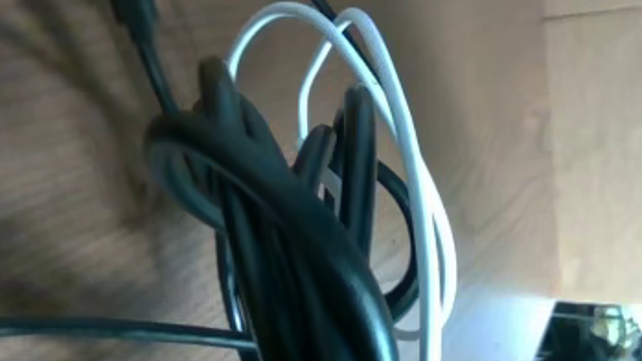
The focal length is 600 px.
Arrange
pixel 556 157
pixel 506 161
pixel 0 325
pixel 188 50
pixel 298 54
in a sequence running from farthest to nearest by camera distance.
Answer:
pixel 556 157, pixel 506 161, pixel 298 54, pixel 188 50, pixel 0 325

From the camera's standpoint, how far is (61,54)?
168 mm

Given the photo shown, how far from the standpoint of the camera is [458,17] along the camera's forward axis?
1.547ft

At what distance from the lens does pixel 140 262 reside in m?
0.192

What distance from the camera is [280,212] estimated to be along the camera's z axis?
8.0cm

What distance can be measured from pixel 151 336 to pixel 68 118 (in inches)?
2.71

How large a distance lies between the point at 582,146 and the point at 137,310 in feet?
2.438

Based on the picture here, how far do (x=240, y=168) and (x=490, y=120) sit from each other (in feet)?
1.634

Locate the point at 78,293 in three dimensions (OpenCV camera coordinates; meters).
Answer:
(-0.070, 0.033, 0.172)

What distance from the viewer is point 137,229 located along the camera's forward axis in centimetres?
19.1

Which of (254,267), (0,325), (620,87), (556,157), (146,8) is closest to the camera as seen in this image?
(254,267)

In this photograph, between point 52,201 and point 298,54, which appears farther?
point 298,54

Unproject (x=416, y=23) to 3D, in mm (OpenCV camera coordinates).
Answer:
(63, -104, 395)

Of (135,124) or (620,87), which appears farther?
(620,87)

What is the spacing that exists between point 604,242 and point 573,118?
18.0 centimetres

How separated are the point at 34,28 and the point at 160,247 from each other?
77 mm

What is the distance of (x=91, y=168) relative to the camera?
0.176m

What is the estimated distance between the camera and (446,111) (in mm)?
444

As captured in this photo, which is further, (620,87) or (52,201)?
(620,87)

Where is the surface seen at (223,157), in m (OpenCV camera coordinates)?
(-0.014, -0.003, 0.086)

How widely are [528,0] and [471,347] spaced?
1.377 ft

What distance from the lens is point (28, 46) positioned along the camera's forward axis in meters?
0.160

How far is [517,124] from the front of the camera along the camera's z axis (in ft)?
2.119
